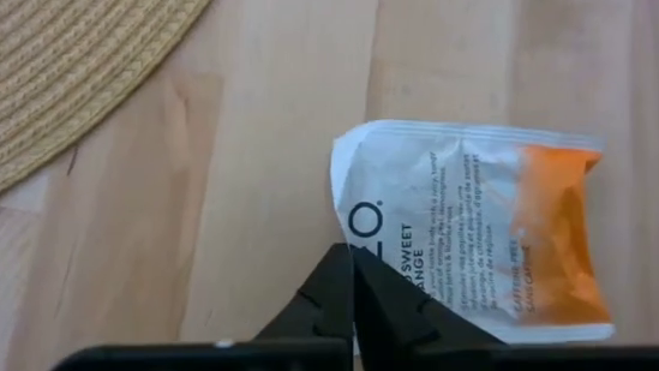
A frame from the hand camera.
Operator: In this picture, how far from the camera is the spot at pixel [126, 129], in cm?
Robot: Its depth is about 11.9 centimetres.
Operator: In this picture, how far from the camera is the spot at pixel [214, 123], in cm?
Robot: Its depth is about 12.3 centimetres.
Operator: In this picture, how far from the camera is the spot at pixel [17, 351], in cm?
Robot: Its depth is about 10.5 centimetres.
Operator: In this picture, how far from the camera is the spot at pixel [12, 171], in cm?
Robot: Its depth is about 11.0 centimetres.
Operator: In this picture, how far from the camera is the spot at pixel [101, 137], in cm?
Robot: Its depth is about 11.7 centimetres.
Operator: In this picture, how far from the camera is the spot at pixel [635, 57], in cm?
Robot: Its depth is about 15.1 centimetres.
